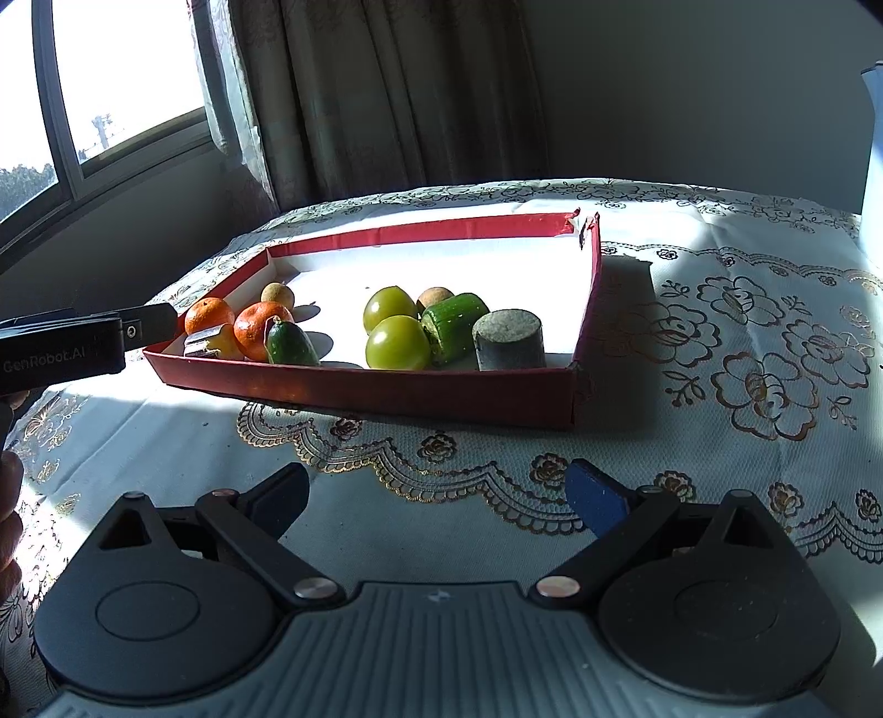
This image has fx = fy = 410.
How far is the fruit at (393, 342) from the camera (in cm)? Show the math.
Actual size: about 3.2 cm
Endpoints: (367, 342), (428, 342)
Size in the image = 428 - 367 = 61 px
Distance = focal length * actual size / size in the image = 410 * 3.2 / 61 = 21.5 cm
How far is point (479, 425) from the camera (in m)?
0.188
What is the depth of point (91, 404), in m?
0.293
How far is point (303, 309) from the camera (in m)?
0.326
